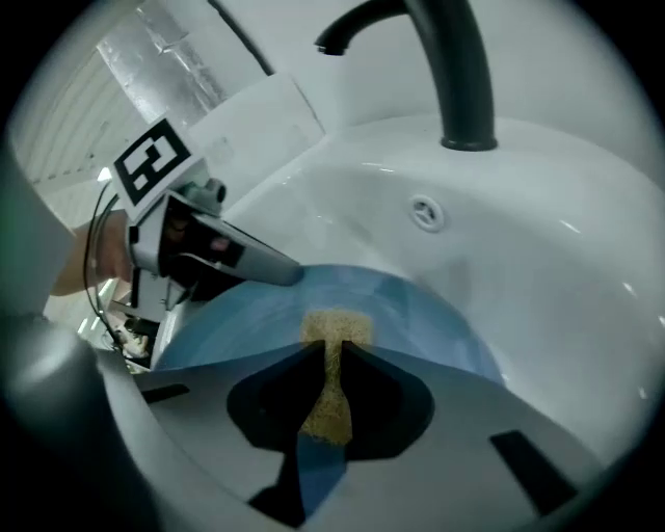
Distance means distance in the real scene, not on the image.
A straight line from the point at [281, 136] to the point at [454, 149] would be 40.8 cm long.
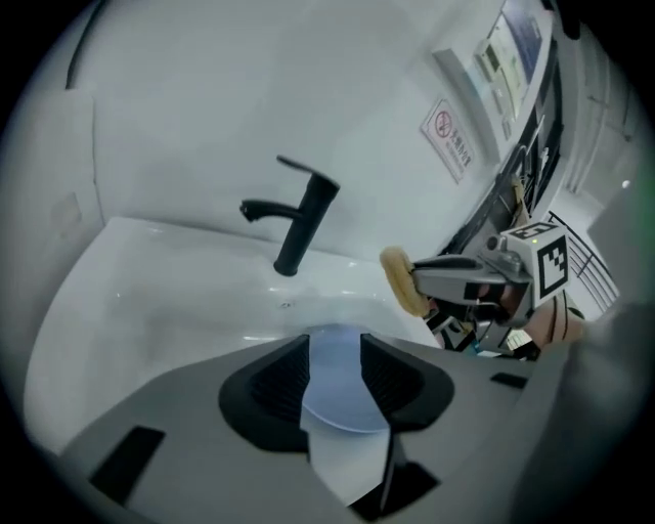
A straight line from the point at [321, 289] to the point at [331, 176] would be 21.9 cm long.
